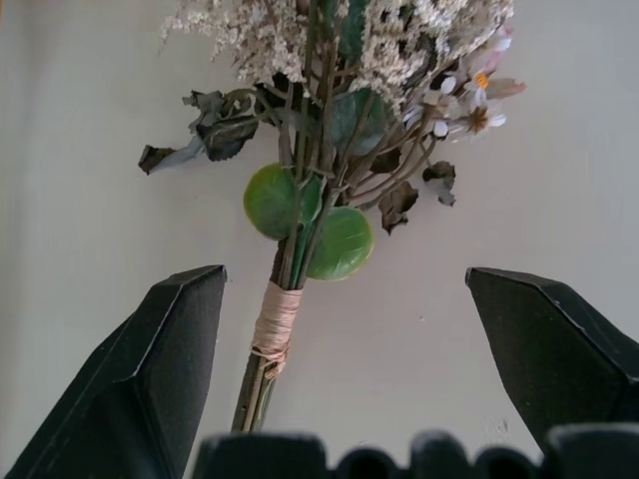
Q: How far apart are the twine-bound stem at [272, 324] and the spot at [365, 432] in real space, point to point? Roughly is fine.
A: 7cm.
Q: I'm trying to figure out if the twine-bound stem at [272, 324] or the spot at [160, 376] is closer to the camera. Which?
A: The spot at [160, 376].
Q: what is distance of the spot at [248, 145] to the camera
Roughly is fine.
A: 18cm.
